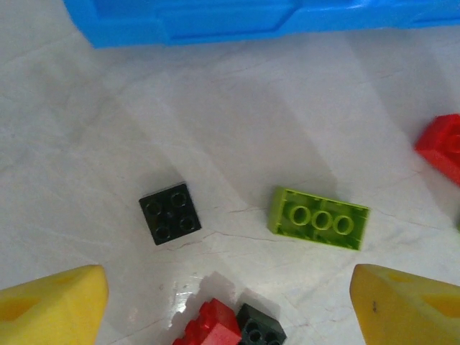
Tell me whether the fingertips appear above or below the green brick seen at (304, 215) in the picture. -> below
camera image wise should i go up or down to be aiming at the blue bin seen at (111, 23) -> up
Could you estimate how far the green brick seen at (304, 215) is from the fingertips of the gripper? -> 11.0 centimetres
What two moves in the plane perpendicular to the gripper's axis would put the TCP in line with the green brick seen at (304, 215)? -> 5.2 centimetres right / 3.6 centimetres down
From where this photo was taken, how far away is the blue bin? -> 13.4 centimetres
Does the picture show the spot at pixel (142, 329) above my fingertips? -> no
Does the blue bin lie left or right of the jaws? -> left
